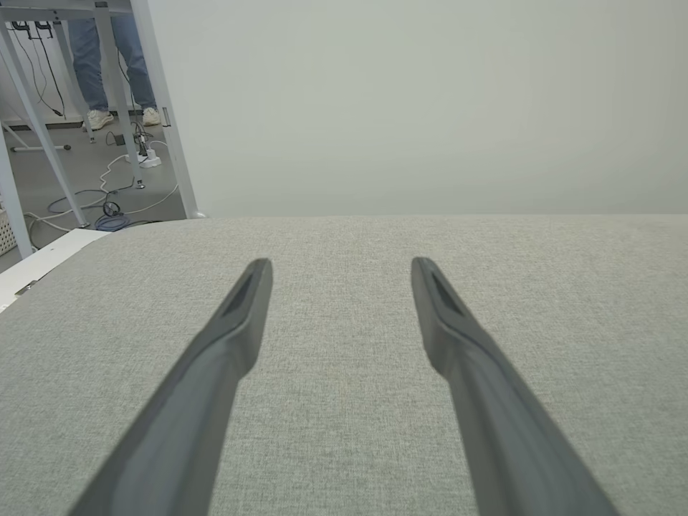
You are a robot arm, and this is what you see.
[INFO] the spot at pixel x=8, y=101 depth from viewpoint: 212 centimetres
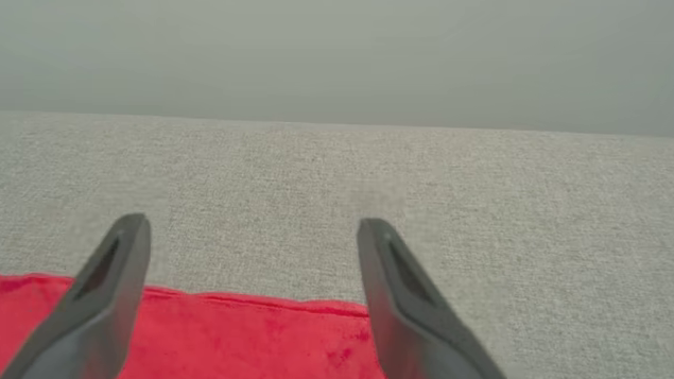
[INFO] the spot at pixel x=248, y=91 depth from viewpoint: 63 centimetres
